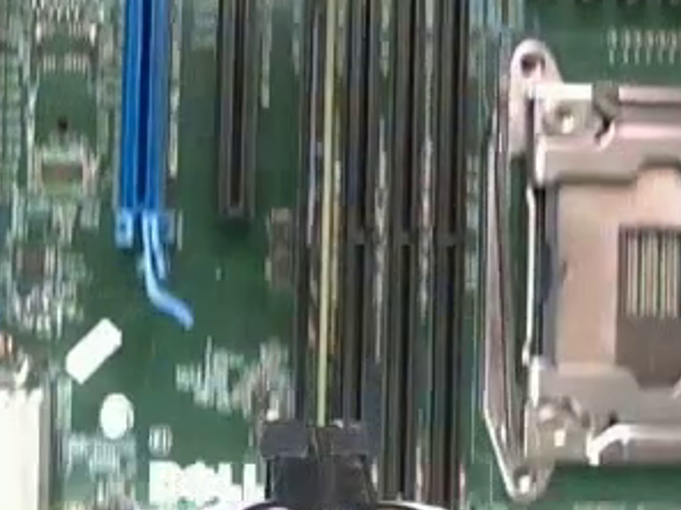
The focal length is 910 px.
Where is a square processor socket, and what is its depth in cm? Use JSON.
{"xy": [661, 348], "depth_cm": 20.3}
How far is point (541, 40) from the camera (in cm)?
20.8
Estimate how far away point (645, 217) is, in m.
0.204
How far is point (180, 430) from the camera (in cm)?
20.5
